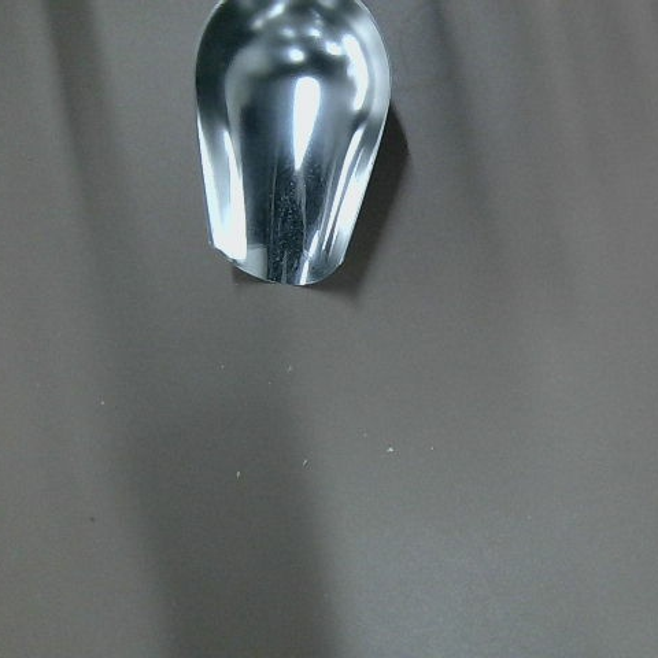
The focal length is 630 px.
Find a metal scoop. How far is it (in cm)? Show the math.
Position in the image: (292, 71)
Edge pixels: (200, 142), (379, 142)
Span in the image = 379 − 200 = 179 px
Actual span ≈ 8.9 cm
Distance from the camera = focal length × actual span / span in the image = 630 × 8.9 / 179 = 31.3 cm
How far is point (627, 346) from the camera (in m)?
0.34
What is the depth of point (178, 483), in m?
0.34
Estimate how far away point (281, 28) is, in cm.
31.5
